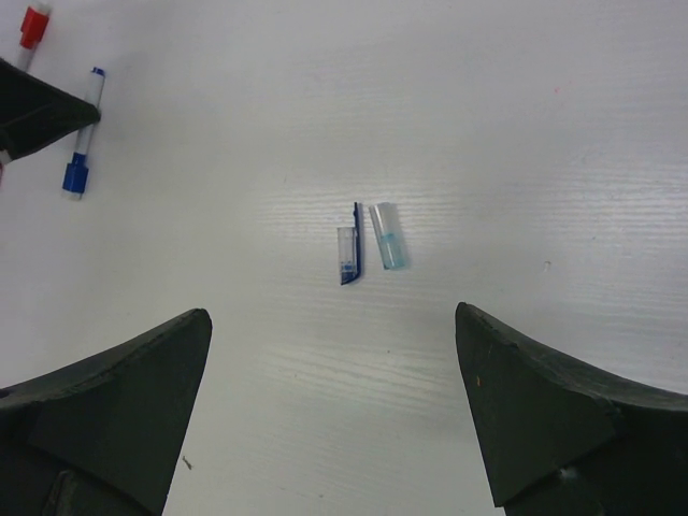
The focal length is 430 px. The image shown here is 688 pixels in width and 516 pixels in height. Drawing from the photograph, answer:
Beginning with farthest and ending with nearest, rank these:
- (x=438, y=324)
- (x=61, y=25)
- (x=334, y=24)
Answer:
(x=61, y=25) > (x=334, y=24) > (x=438, y=324)

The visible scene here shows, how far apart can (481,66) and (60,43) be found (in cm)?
36.1

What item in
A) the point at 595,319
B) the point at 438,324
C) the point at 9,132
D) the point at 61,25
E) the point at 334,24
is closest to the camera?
the point at 595,319

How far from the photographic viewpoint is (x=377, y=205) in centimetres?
25.3

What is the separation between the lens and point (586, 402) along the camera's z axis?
67 millimetres

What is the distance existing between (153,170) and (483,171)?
244mm

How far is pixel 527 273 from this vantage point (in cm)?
22.1

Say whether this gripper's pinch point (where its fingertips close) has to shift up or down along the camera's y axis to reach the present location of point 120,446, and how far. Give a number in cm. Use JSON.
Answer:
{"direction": "down", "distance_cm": 2.1}

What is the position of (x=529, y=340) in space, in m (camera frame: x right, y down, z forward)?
(0.046, 0.020, 0.106)

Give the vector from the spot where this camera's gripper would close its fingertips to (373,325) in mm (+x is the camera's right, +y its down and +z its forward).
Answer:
(22, 19, 106)

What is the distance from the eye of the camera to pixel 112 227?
0.345m

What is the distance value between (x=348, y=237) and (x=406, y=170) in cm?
5.2

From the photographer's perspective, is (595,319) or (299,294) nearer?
(595,319)

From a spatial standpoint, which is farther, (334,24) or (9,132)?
(9,132)

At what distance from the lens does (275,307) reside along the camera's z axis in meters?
0.284

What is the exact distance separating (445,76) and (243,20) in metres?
0.150

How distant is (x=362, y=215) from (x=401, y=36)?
0.106 meters

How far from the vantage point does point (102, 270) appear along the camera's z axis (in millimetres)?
351

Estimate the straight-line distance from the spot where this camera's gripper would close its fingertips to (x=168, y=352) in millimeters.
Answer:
56

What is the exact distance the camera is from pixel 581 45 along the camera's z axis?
0.208 m

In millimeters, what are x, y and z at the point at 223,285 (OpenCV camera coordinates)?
(-87, 17, 301)

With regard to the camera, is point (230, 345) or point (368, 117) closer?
point (368, 117)

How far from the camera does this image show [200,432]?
313 mm

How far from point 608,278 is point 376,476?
172 mm

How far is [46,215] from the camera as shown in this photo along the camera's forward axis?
379 mm

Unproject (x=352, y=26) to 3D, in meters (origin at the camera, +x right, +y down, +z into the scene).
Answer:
(0.004, -0.143, 0.257)

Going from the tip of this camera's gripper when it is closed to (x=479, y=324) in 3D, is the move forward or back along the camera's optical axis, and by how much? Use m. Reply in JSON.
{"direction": "back", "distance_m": 0.029}
